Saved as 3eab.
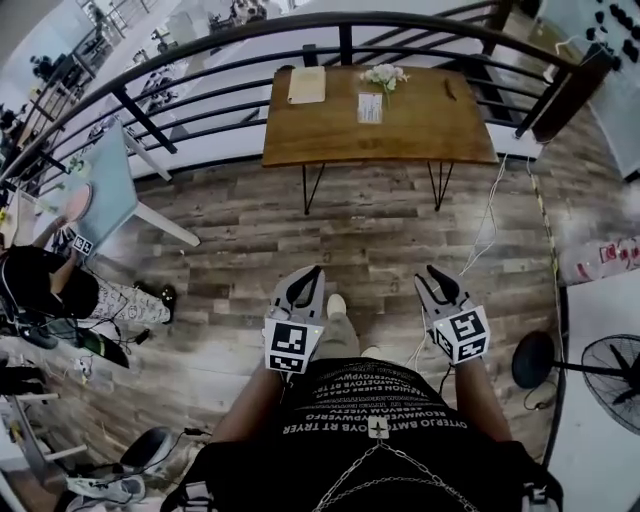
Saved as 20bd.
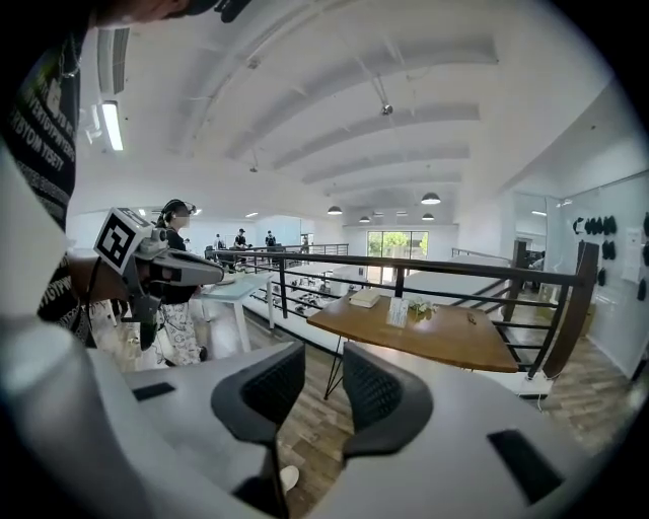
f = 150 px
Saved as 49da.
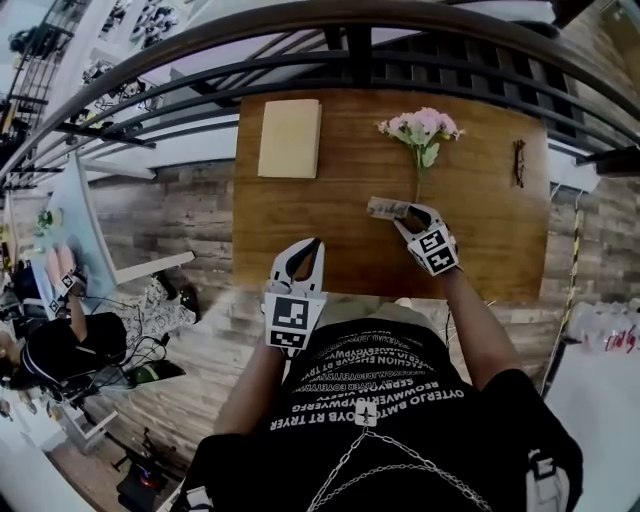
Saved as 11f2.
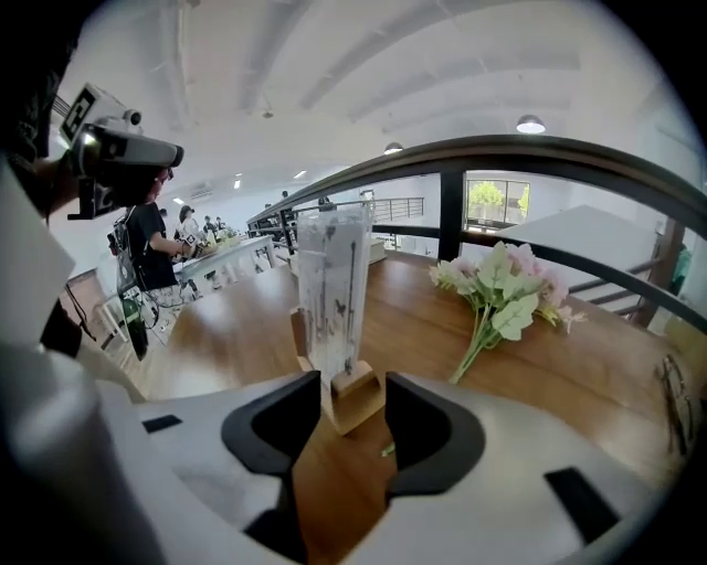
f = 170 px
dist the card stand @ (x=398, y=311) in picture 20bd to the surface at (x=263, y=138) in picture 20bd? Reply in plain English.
Straight line: 13.6 feet.
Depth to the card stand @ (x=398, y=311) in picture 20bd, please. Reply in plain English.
The camera is 2.4 feet from the card stand @ (x=398, y=311) in picture 20bd.
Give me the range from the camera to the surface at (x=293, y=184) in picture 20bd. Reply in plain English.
Looks like 17.8 feet.
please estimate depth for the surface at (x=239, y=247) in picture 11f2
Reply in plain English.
The depth is 3.8 feet.
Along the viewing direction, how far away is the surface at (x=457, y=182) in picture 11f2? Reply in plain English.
Its depth is about 1.1 feet.
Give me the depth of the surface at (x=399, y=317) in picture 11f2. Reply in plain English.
Approximately 0.7 feet.
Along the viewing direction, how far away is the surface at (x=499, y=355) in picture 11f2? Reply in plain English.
Approximately 0.4 feet.
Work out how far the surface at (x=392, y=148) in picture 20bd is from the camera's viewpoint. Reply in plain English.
Depth: 11.0 feet.
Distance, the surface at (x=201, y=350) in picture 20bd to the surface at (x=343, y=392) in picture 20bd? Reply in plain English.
4.8 feet or so.
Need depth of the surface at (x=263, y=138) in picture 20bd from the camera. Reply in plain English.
That's 9.1 feet.
